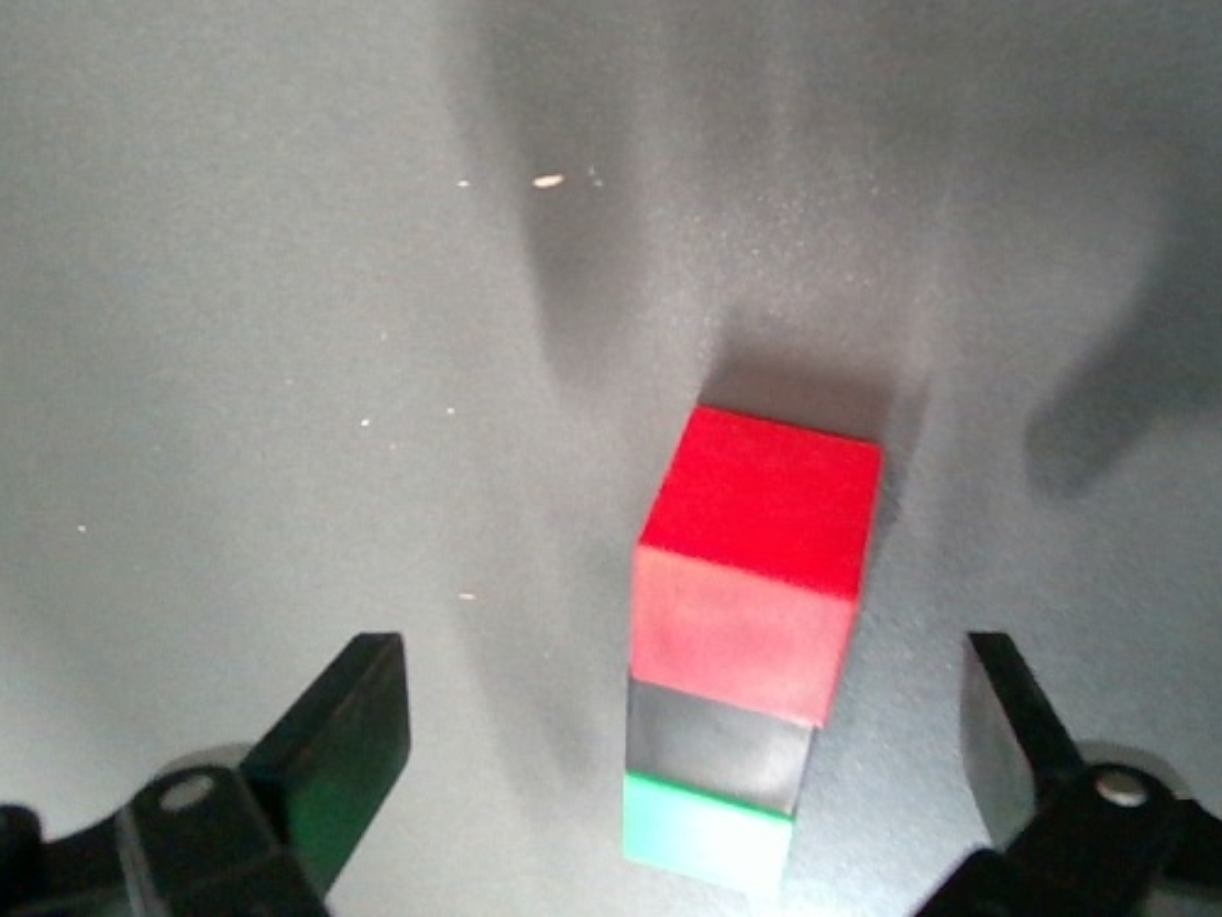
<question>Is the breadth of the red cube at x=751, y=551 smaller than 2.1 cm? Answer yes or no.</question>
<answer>No.</answer>
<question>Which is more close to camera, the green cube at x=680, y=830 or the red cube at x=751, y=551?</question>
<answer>The red cube.</answer>
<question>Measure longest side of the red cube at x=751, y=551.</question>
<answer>4.5 cm.</answer>
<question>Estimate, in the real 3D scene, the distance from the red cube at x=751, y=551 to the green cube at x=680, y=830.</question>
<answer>8.1 cm.</answer>
